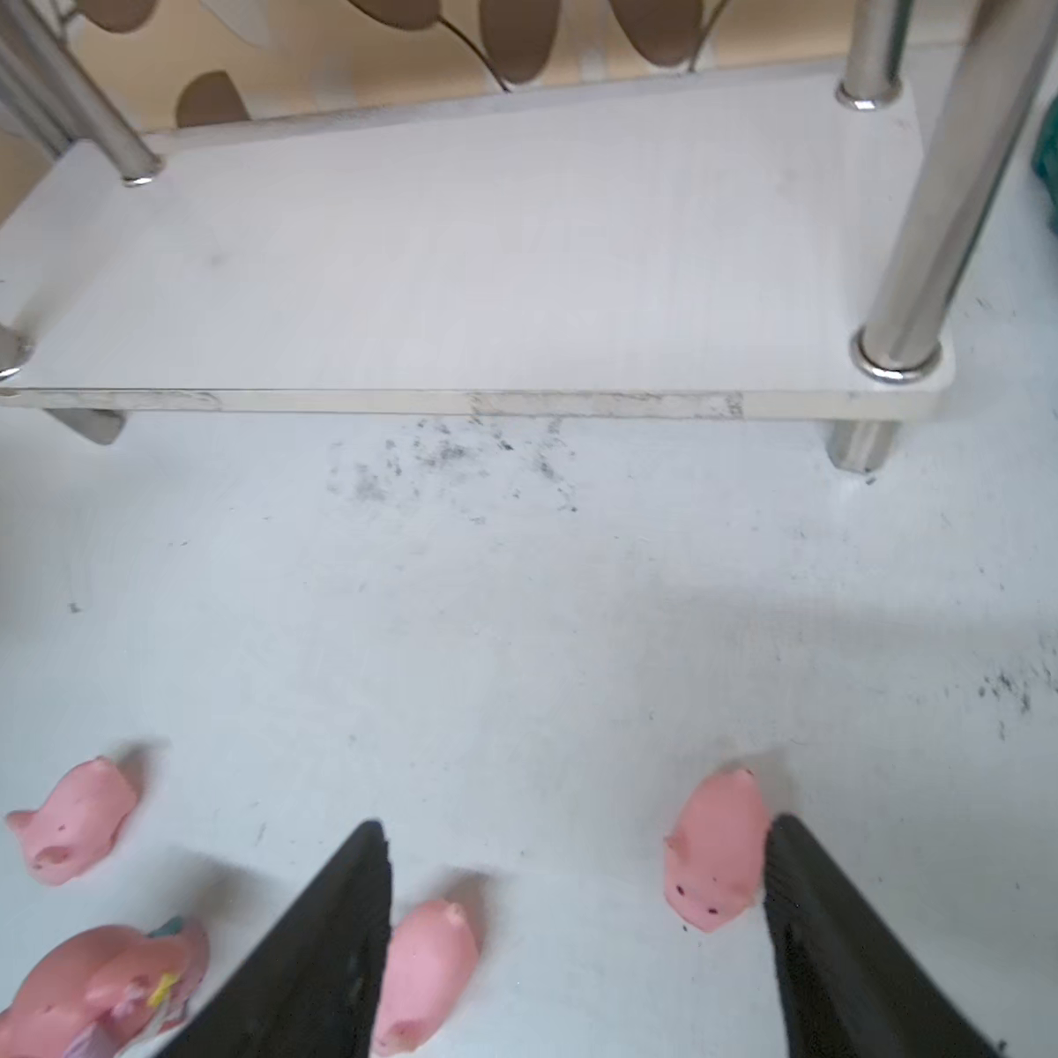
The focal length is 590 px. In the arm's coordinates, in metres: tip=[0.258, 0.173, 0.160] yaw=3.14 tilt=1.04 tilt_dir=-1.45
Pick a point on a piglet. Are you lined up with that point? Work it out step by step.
Piglet: pixel (65, 835)
Going straight down, the gripper lands at: (651, 897)
Error right in the picture: about -0.251 m
Error up in the picture: about 0.022 m
Picture right, in the arm's axes = (cos(yaw), sin(yaw)) = (cos(3.14), sin(3.14)) = (-1.000, 0.002)
Picture up, in the arm's axes = (-sin(yaw), cos(yaw)) = (-0.002, -1.000)
Move = error right * picture right + error up * picture up = -0.251 * (-1.000, 0.002) + 0.022 * (-0.002, -1.000) = (0.251, -0.023) m
Goal = tip + move = (0.258, 0.173) + (0.251, -0.023) = (0.509, 0.150) m
Distance to move = sqrt(0.251^2 + (-0.023)^2) = 0.252 m
Lined up (within 0.02 m)? 0.252 >= 0.02, so no
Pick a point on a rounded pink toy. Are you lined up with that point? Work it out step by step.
Rounded pink toy: pixel (718, 843)
Going straight down, the gripper lands at: (651, 897)
Error right in the picture: about 0.026 m
Error up in the picture: about 0.016 m
Picture right, in the arm's axes = (cos(yaw), sin(yaw)) = (cos(3.14), sin(3.14)) = (-1.000, 0.002)
Picture up, in the arm's axes = (-sin(yaw), cos(yaw)) = (-0.002, -1.000)
Move = error right * picture right + error up * picture up = 0.026 * (-1.000, 0.002) + 0.016 * (-0.002, -1.000) = (-0.026, -0.016) m
Goal = tip + move = (0.258, 0.173) + (-0.026, -0.016) = (0.232, 0.157) m
Distance to move = sqrt((-0.026)^2 + (-0.016)^2) = 0.031 m
Lined up (within 0.02 m)? 0.031 >= 0.02, so no
